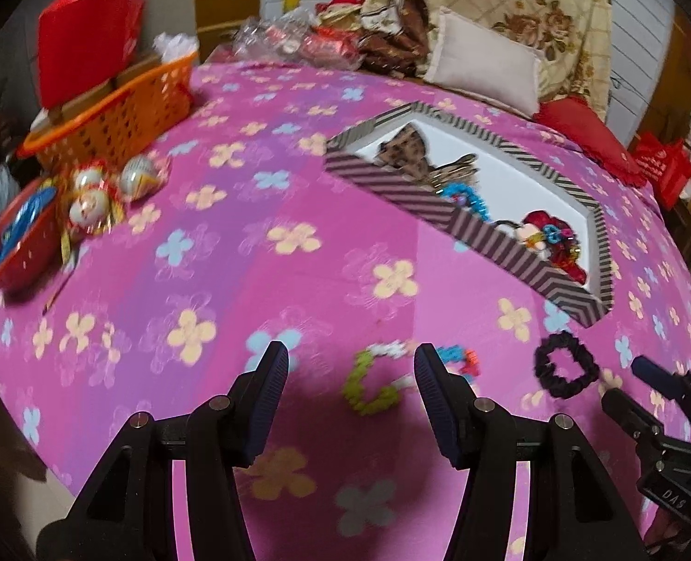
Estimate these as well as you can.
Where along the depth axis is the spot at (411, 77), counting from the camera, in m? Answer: ~0.723 meters
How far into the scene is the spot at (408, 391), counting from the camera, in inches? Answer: ~6.7 inches
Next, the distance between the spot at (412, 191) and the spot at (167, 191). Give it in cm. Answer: ~26.3 centimeters
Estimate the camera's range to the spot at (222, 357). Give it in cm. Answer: ~17.2 centimeters
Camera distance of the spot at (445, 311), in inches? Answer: ~8.1 inches
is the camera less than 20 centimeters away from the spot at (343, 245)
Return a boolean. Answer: false
